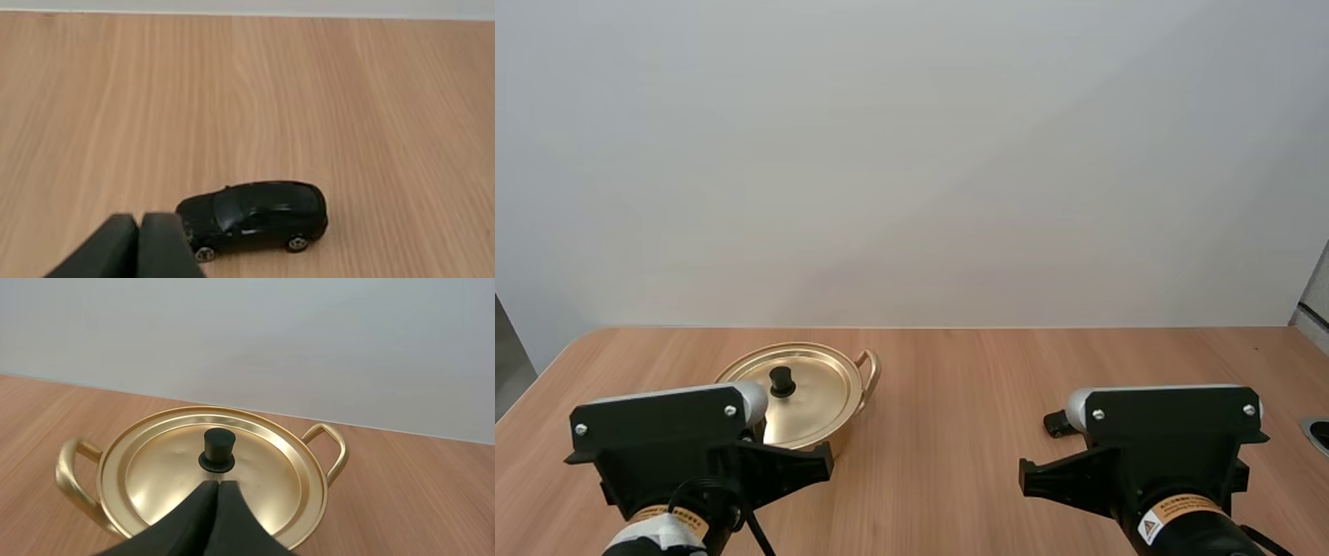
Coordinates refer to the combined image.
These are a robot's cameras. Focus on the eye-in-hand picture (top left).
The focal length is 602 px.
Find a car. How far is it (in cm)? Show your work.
Pixel: (252, 218)
Opposite edges: (248, 182), (255, 249)
Apparent span = sqrt((255 - 248)**2 + (249 - 182)**2) = 67 px
Physical span ~ 2.8 cm
Distance from the camera = focal length * physical span / apparent span = 602 * 2.8 / 67 = 25.2 cm
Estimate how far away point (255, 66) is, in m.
0.379
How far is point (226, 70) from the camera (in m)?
0.377
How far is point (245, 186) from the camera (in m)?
0.270
